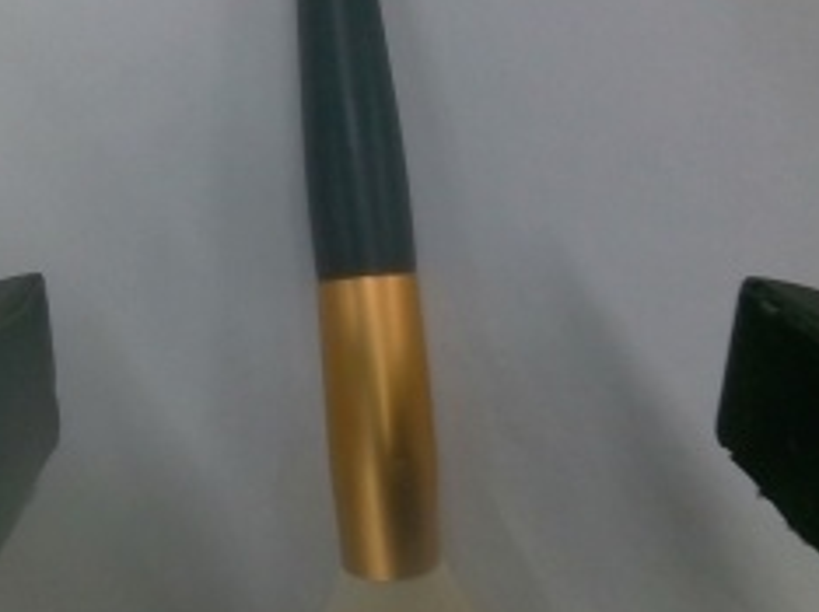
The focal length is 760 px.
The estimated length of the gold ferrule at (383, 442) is 0.046 meters.
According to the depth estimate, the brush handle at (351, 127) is 0.122 meters from the camera.
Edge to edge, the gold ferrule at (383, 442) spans 0.016 meters.
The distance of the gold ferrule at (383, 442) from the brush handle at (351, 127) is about 0.050 meters.
